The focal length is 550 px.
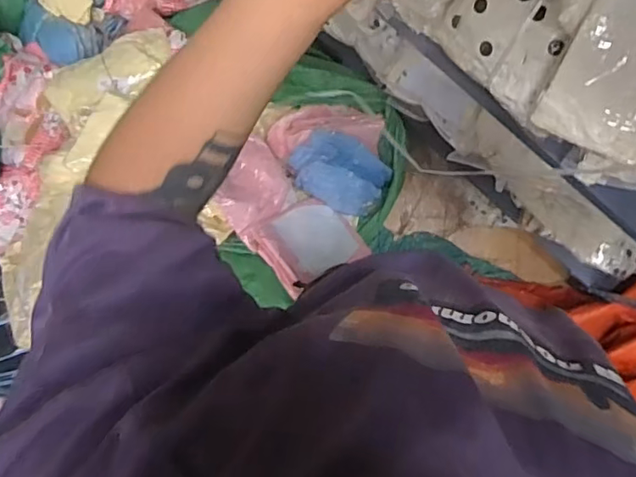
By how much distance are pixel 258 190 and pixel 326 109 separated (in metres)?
0.28

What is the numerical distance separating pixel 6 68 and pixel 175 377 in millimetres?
1511

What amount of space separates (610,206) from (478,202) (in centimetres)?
69.7

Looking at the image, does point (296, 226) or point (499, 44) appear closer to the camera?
point (499, 44)

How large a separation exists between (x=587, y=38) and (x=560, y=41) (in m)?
0.04

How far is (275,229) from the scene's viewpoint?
144.1 cm

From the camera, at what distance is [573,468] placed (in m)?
0.27

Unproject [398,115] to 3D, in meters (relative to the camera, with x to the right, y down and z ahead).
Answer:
(0.201, -0.304, 1.363)

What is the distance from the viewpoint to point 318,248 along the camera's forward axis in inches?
57.91

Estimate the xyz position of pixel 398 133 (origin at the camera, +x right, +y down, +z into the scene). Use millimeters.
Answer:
(202, -262, 1373)

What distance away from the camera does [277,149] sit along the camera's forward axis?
1505 millimetres

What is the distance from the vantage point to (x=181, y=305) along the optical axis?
34.7 cm

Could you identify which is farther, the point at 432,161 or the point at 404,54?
the point at 432,161

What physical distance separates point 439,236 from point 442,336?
3.987ft

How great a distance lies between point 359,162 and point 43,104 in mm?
850

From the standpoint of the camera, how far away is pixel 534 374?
34.4 centimetres

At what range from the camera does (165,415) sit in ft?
0.90

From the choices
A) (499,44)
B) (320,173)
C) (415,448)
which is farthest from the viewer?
(320,173)

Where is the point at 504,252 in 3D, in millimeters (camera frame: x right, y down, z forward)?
(545, 41, 1601)

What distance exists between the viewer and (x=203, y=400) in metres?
0.29

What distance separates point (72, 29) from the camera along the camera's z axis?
4.854 ft

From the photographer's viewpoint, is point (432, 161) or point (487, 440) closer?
point (487, 440)

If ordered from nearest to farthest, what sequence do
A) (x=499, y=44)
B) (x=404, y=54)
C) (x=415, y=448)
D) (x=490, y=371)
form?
(x=415, y=448) → (x=490, y=371) → (x=499, y=44) → (x=404, y=54)
